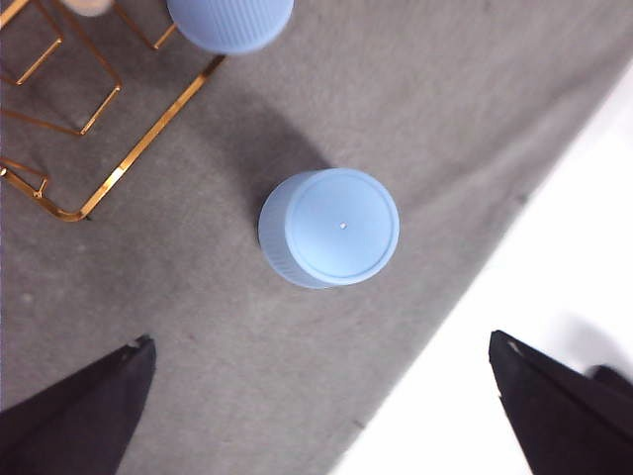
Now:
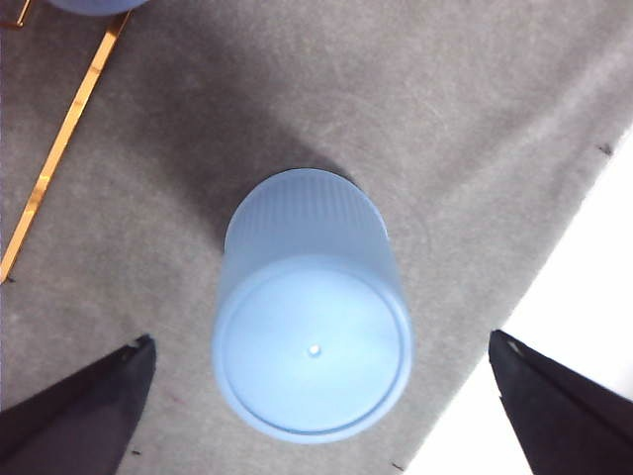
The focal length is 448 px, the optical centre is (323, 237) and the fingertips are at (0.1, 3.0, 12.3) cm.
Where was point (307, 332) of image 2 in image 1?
[340, 213]
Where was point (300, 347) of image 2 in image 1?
[336, 222]
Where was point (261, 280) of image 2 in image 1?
[317, 180]
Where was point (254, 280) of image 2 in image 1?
[313, 179]
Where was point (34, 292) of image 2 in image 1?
[103, 230]
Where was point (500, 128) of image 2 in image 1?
[454, 172]
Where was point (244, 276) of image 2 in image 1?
[307, 177]
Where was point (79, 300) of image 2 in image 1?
[137, 242]
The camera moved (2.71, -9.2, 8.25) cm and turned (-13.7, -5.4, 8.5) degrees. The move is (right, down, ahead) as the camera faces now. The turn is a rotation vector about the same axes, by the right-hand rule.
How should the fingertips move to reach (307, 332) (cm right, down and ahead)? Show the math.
Same point in image 1: (340, 213)
Lens distortion: small
With the camera's turn undone = (340, 213) rotated by (13.7, 5.4, -8.5) degrees = (372, 96)
Parallax in y = 96 − 332 = -236 px
Pixels from centre = 96 − 237 = -141 px
Depth = (focal length × move down − pixels from centre × move ahead) ÷ parallax = (448 × (-9.2) − (-141) × 8.25) ÷ (-236) = (-4121.6 − (-1163.25)) ÷ (-236) = -2958.35 ÷ (-236) = 12.5 cm
Right of the camera = (x − centre x) × depth ÷ focal length = (307 − 323) × 12.5 ÷ 448 = -0.4 cm
Down from the camera = (y − centre y) × depth ÷ focal length = (332 − 237) × 12.5 ÷ 448 = 2.7 cm
Offset = (right, down, depth) − fingertips = (-0.4, 2.7, 12.5) − (0.1, 3.0, 12.3) = (-0.5, -0.3, 0.2) cm
Is that point where the fingertips would close? yes
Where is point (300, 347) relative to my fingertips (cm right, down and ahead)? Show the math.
Same point in image 1: (336, 222)
Lens distortion: small
With the camera's turn undone = (336, 222) rotated by (13.7, 5.4, -8.5) degrees = (369, 106)
Parallax in y = 106 − 347 = -241 px
Pixels from centre = 106 − 237 = -131 px
Depth = (focal length × move down − pixels from centre × move ahead) ÷ parallax = (448 × (-9.2) − (-131) × 8.25) ÷ (-241) = (-4121.6 − (-1080.75)) ÷ (-241) = -3040.85 ÷ (-241) = 12.6 cm
Right of the camera = (x − centre x) × depth ÷ focal length = (300 − 323) × 12.6 ÷ 448 = -0.6 cm
Down from the camera = (y − centre y) × depth ÷ focal length = (347 − 237) × 12.6 ÷ 448 = 3.1 cm
Offset = (right, down, depth) − fingertips = (-0.6, 3.1, 12.6) − (0.1, 3.0, 12.3) = (-0.7, 0.1, 0.3) cm
Is that point where the fingertips would close? yes
